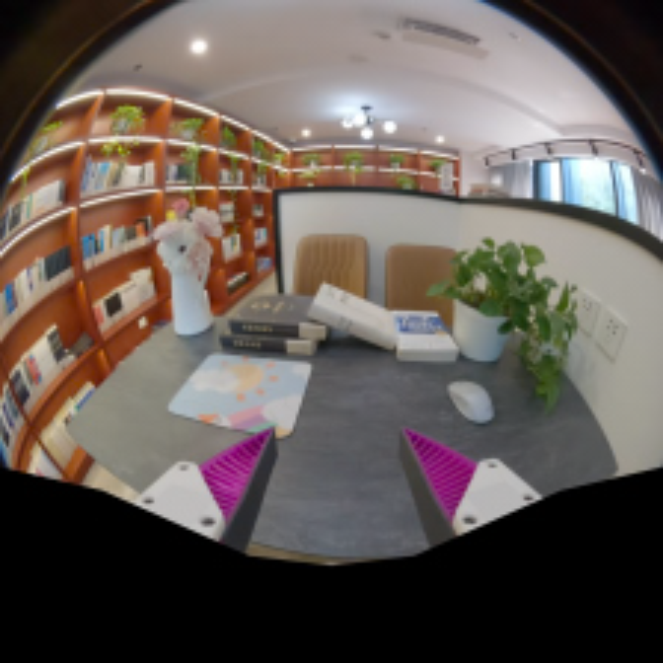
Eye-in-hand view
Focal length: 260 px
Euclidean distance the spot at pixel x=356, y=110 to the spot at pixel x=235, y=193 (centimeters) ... 188
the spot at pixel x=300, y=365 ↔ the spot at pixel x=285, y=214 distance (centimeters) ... 124
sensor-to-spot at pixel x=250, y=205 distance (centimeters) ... 289
